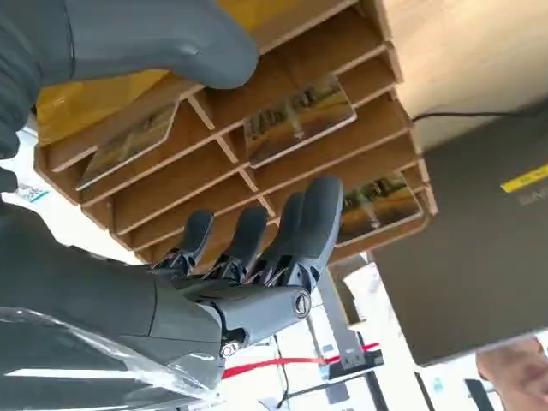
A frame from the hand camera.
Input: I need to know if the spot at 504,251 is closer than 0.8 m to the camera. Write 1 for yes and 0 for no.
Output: 1
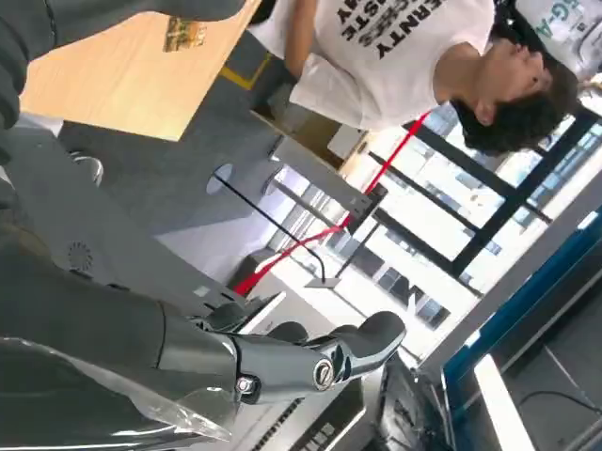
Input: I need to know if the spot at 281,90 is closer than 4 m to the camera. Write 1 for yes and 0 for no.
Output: 1
